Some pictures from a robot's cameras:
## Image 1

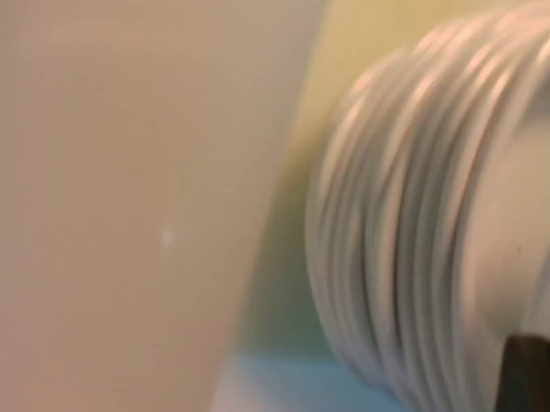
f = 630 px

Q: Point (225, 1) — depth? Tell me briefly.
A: In camera coordinates, point (225, 1) has a depth of 0.213m.
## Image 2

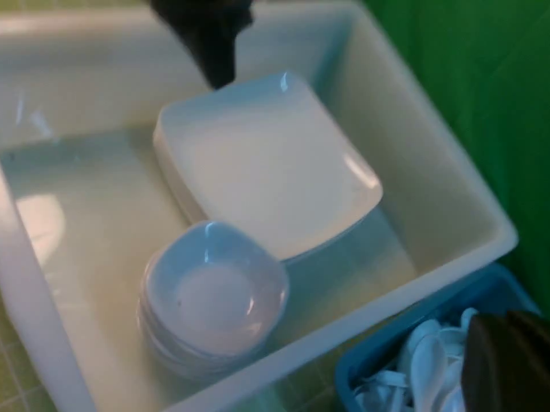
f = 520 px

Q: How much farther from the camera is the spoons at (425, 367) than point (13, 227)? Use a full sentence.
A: The depth of the spoons at (425, 367) exceeds that of point (13, 227) by 0.123m.
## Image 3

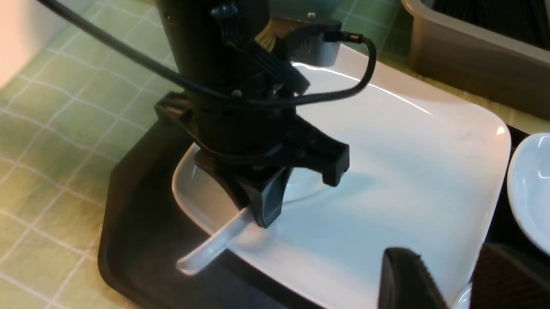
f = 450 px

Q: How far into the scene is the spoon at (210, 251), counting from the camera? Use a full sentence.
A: Along the camera's viewing axis, the spoon at (210, 251) is 0.327m out.
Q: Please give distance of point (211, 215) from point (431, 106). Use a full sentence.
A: The segment joining point (211, 215) and point (431, 106) has a length of 0.237m.
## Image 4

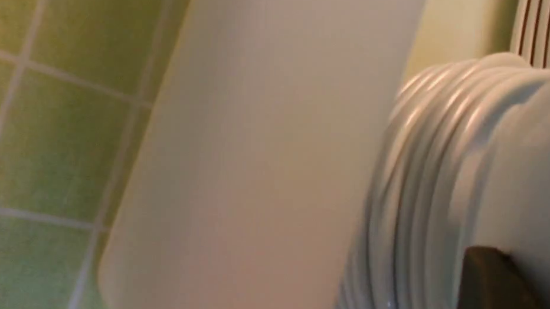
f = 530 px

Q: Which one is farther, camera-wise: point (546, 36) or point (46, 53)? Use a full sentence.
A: Of point (546, 36) and point (46, 53), the one farther from the camera is point (546, 36).
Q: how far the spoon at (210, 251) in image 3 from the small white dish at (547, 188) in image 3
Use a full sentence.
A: The distance separating the spoon at (210, 251) in image 3 and the small white dish at (547, 188) in image 3 is roughly 0.302m.
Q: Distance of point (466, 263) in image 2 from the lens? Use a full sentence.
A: In camera coordinates, point (466, 263) in image 2 has a depth of 0.560m.
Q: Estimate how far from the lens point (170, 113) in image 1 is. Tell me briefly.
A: Point (170, 113) in image 1 sits 0.208m from the camera.
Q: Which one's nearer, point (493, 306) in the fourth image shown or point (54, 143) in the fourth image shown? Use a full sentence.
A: The nearer to the camera, of point (493, 306) in the fourth image shown and point (54, 143) in the fourth image shown, is point (493, 306) in the fourth image shown.
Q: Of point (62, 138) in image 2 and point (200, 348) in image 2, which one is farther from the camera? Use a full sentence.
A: Comparing point (62, 138) in image 2 and point (200, 348) in image 2, the more distant object is point (62, 138) in image 2.
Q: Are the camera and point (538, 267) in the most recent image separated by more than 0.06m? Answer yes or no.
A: yes
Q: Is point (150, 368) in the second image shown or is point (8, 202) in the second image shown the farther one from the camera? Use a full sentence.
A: In terms of distance to the camera, between point (150, 368) in the second image shown and point (8, 202) in the second image shown the larger belongs to point (150, 368) in the second image shown.
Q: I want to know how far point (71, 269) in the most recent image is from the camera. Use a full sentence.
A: The depth of point (71, 269) in the most recent image is 0.197m.
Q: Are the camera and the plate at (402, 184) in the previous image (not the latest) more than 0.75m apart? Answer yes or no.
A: no
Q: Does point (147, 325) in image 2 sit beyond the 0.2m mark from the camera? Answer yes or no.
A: yes
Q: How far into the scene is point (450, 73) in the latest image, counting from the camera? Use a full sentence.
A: Seen from the camera, point (450, 73) in the latest image lies at a depth of 0.193m.
